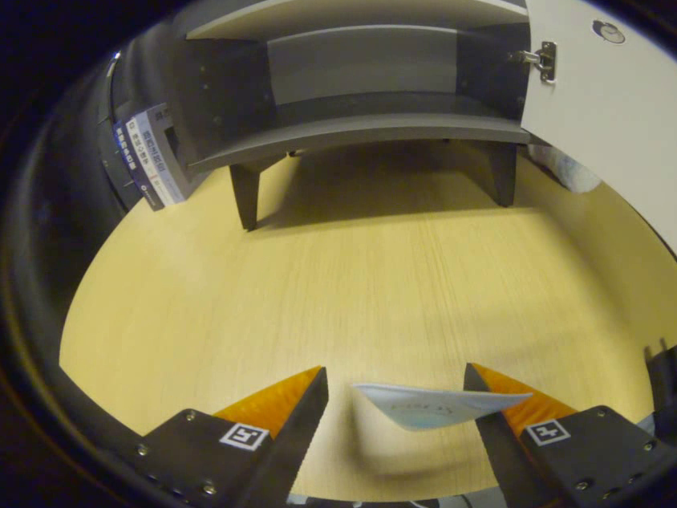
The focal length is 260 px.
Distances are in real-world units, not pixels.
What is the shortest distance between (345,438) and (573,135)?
1.020 ft

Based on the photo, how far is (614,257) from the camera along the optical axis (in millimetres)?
179

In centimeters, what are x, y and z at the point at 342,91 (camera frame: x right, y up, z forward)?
(-1.5, 33.5, 38.9)

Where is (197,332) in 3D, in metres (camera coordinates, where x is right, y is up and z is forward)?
(-0.149, -0.085, 0.231)

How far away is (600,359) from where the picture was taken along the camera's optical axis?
11.8cm

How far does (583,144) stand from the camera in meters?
0.11

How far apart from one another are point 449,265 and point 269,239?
0.20 metres

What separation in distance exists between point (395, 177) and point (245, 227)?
0.21 meters

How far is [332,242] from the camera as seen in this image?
0.28 meters

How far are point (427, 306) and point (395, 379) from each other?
0.07 m

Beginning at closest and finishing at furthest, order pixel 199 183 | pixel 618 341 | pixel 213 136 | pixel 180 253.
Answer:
pixel 618 341
pixel 213 136
pixel 180 253
pixel 199 183

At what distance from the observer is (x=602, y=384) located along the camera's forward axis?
0.10m

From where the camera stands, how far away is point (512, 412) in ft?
0.22

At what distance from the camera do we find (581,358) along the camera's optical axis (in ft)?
0.41

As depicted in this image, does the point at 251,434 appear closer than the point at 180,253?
Yes

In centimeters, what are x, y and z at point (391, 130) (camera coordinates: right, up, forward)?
(4.1, 12.8, 21.0)

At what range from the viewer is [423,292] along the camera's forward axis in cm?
21.0

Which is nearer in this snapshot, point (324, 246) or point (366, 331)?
point (366, 331)

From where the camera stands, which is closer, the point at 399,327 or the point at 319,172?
the point at 399,327

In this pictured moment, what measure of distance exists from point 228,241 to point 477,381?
31.8cm

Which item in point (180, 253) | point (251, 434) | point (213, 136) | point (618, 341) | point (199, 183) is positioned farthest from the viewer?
point (199, 183)

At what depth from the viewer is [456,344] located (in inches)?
6.73

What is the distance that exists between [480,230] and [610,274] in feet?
0.55
